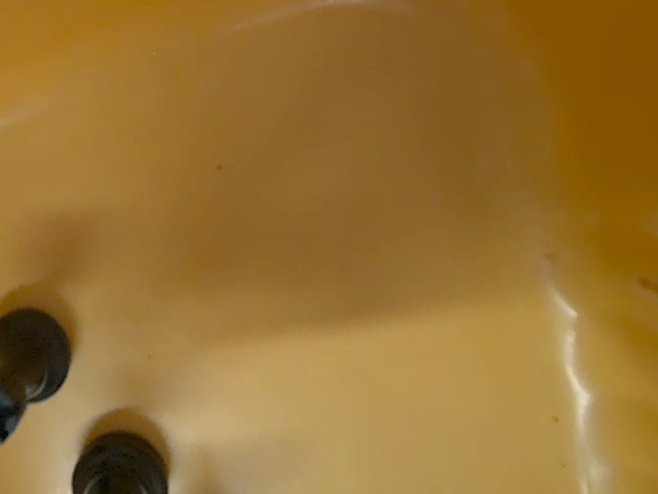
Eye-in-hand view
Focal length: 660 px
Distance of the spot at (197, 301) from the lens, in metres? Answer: The spot at (197, 301) has a depth from the camera of 0.128 metres.
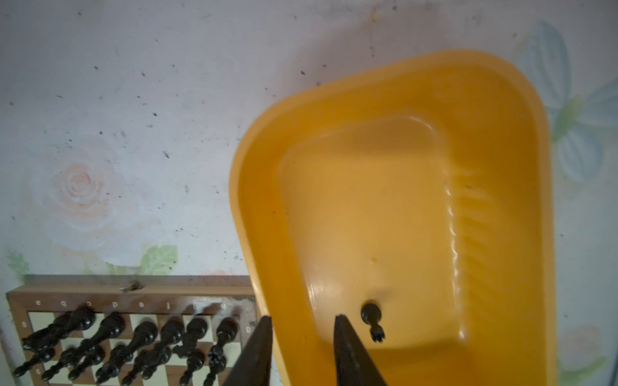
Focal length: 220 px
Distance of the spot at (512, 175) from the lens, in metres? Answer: The spot at (512, 175) has a depth from the camera of 0.121 metres.
